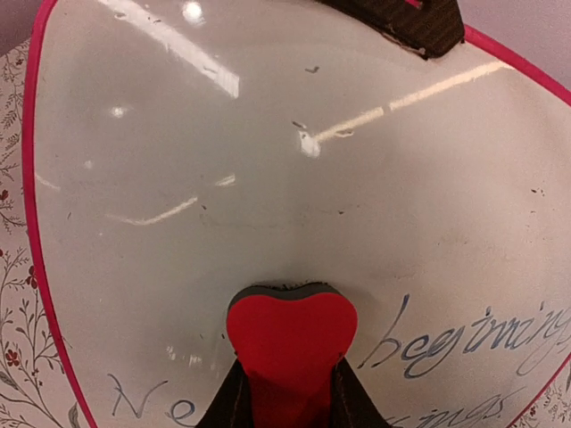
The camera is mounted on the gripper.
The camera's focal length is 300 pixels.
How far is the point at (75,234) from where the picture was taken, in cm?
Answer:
approx. 9.3 cm
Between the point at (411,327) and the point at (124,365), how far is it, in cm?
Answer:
approx. 13.1 cm
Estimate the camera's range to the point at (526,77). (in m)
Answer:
approx. 0.081 m
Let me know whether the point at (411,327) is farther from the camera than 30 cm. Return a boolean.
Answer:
false
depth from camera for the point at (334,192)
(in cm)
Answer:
approx. 9.3 cm
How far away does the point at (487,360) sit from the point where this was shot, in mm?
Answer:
approx. 133 mm
